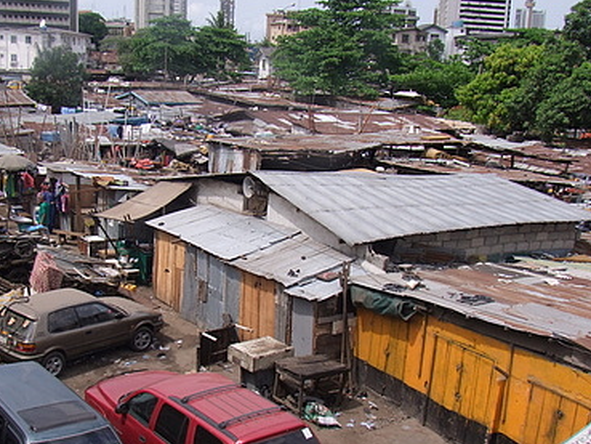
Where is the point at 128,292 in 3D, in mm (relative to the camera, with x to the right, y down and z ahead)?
(-4118, 1742, 16676)

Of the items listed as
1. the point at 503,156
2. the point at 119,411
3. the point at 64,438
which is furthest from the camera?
the point at 503,156

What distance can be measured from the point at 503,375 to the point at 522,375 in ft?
0.98

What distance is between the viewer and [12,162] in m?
23.2

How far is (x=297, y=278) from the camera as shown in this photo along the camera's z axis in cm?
1233

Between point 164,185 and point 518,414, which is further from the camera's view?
point 164,185

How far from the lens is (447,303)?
10569 millimetres

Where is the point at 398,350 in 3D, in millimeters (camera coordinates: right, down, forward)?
(1707, 2153, 11631)

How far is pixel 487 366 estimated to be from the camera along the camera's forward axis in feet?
33.1

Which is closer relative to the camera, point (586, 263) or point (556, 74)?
point (586, 263)

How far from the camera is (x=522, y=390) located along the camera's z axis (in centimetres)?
965

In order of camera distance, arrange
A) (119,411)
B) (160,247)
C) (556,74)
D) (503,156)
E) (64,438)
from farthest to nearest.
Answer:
(556,74), (503,156), (160,247), (119,411), (64,438)

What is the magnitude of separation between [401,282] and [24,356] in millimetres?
6689

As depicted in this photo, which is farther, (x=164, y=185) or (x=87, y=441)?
(x=164, y=185)

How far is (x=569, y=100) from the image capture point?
34.2m

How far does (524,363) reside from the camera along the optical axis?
961 centimetres

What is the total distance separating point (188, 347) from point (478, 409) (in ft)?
20.4

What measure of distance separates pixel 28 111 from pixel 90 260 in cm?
2871

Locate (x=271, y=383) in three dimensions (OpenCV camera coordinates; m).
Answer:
(-0.41, 2.72, 11.46)

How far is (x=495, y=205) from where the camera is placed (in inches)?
622

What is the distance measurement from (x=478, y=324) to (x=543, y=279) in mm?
3151

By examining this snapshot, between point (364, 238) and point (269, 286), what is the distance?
6.48ft

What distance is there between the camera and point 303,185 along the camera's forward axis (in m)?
14.8
